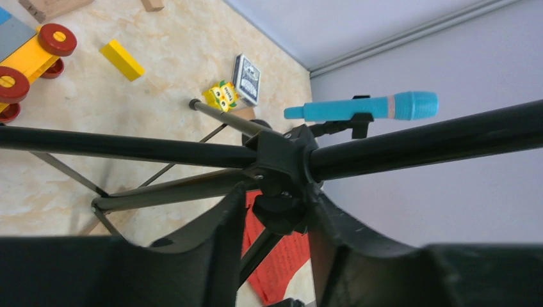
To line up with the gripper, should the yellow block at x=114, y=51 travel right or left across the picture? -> right
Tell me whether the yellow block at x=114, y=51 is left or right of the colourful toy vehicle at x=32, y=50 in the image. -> right
